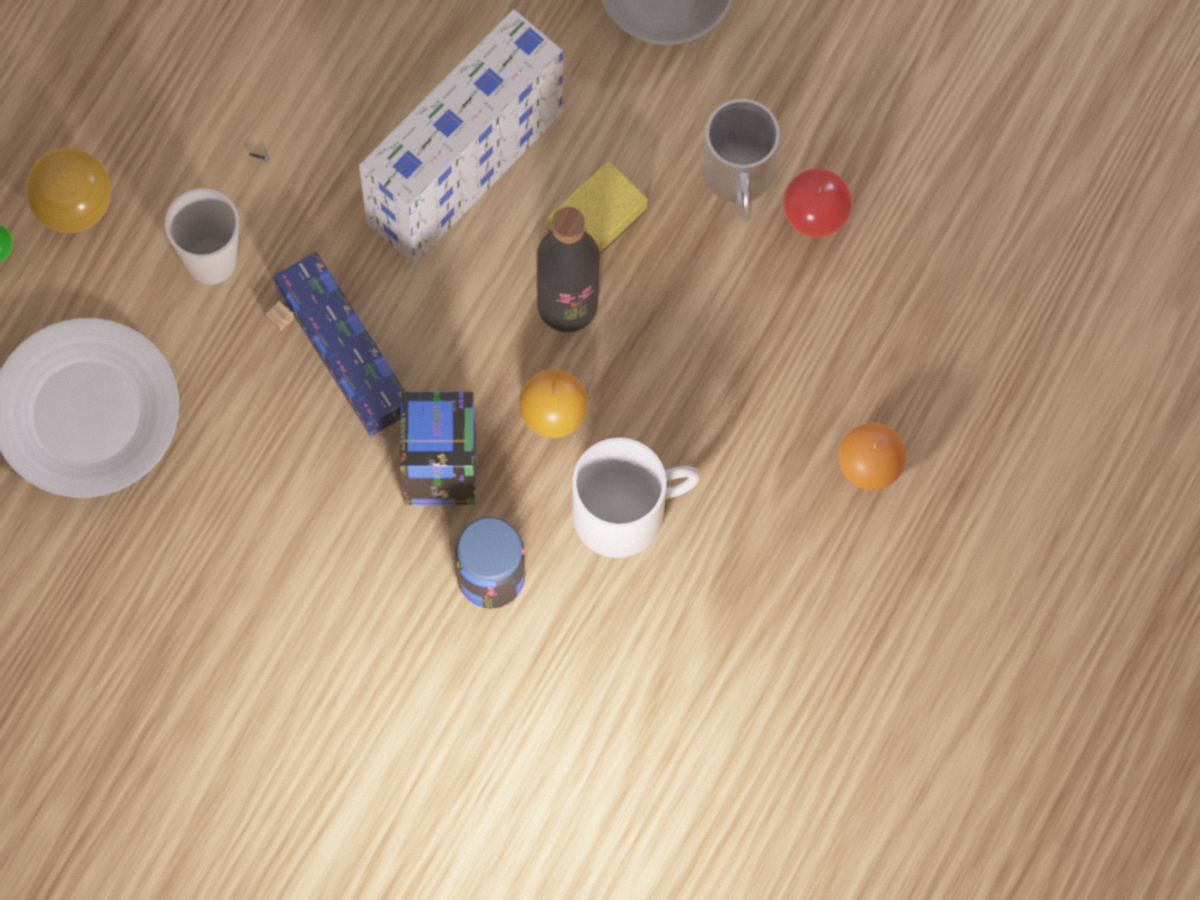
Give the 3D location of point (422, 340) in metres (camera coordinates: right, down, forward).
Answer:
(-0.173, -0.107, 4.022)

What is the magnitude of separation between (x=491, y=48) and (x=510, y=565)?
50.0cm

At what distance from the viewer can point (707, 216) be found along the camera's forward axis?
4.06m

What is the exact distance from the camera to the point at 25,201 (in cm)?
406.0

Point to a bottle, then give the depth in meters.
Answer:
[567, 273], 3.879 meters

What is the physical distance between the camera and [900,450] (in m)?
3.94

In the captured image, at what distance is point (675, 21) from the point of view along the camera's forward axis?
411.9 centimetres

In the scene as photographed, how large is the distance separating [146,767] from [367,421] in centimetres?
39.1

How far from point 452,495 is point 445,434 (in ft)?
0.33

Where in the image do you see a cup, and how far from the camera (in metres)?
(204,234), 4.036 metres

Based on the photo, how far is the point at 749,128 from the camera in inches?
159.77

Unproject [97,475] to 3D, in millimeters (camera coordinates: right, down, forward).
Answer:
(-483, 25, 3966)

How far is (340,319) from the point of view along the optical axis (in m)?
3.99

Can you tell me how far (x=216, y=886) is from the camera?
386.2 cm

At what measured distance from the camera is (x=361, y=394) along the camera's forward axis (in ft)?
13.01

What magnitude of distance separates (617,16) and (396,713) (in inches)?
28.96
